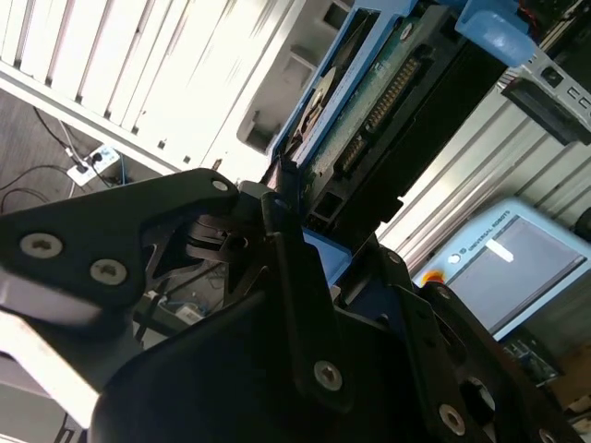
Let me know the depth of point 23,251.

63 mm.

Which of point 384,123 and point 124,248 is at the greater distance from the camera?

Point 384,123.

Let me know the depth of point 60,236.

69 mm.

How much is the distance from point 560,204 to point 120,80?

662 mm.

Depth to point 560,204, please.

556 mm.

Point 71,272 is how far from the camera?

64 mm.

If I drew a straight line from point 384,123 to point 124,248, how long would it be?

84 mm.

